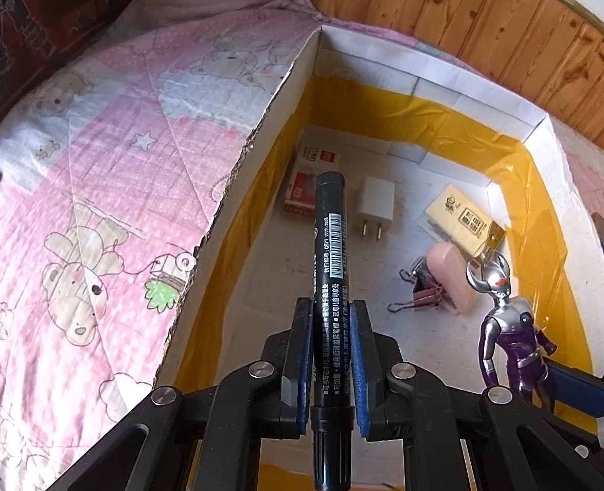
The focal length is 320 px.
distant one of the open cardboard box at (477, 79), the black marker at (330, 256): open cardboard box
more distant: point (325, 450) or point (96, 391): point (96, 391)
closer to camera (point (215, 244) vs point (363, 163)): point (215, 244)
